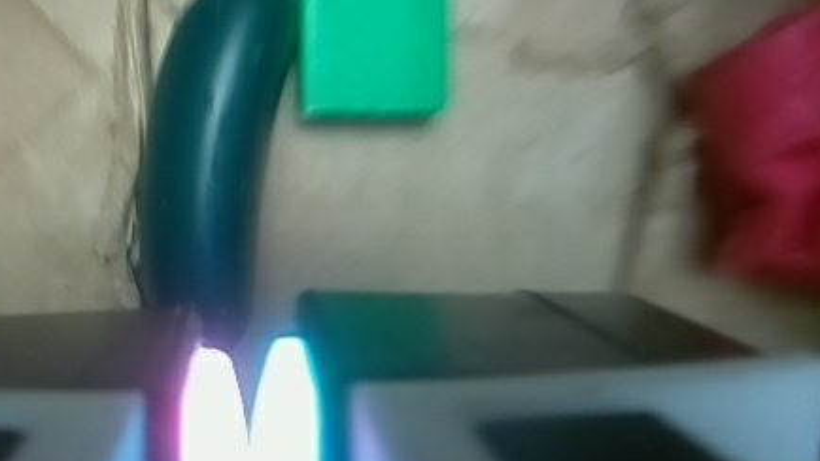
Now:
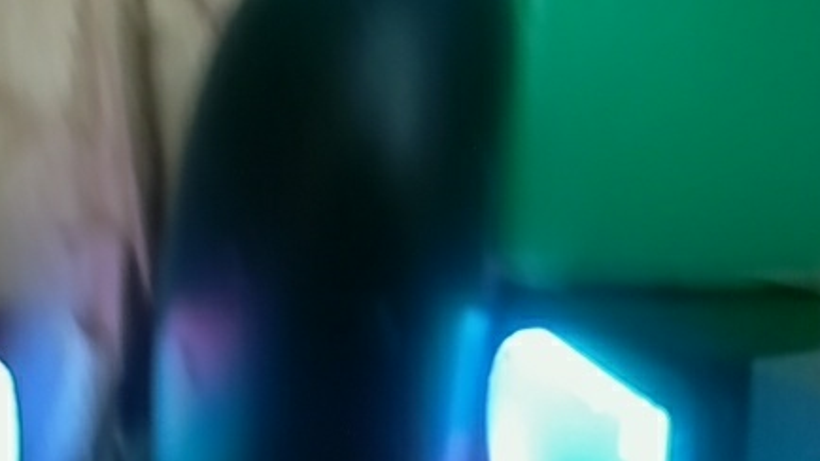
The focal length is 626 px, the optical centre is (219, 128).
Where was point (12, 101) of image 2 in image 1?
[85, 61]
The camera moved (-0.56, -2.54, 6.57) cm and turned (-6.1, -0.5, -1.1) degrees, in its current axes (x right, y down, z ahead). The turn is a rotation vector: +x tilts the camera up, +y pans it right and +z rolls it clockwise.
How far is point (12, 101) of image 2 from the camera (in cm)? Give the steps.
In image 1: (85, 61)
Lens distortion: small
Without the rotation = (85, 61) rotated by (6.1, 0.5, 1.1) degrees = (90, -10)
Shift in y = -10 - 101 = -111 px
Pixels from centre = -10 - 128 = -138 px
Depth = (focal length * move down - pixels from centre * move ahead) / shift = (626 * (-2.54) - (-138) * 6.57) / (-111) = (-1590.04 - (-906.66)) / (-111) = -683.38 / (-111) = 6.2 cm
